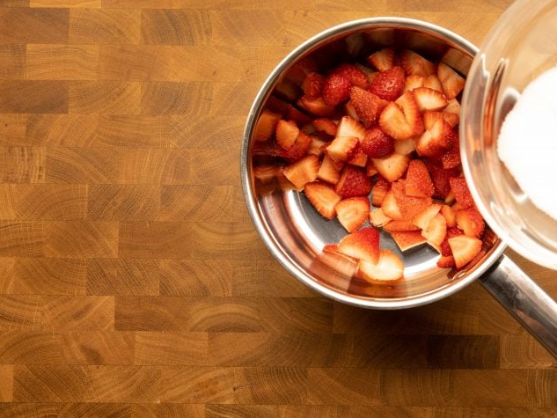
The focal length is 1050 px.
How far into the scene is pixel (392, 376), counting from the camera? I need it in cm. Leave out the unit. 63.5
Distance from pixel (21, 128) to the pan rim located at (253, 200)? I need it in cm. Leave out the unit. 17.1
Guess how far the pan rim is from the lens. I need it in cm. Leave out the unit. 57.3
30cm: is pixel (21, 128) farther than that from the camera? Yes
distance pixel (333, 79) and pixel (392, 376)
I need it in cm. Leave out the unit. 18.2
What distance separates pixel (333, 79) from the camera? I need it in cm. Leave out the unit. 59.6
What's the range from the camera to pixel (83, 378)? I need it in cm. Leave out the unit. 64.4
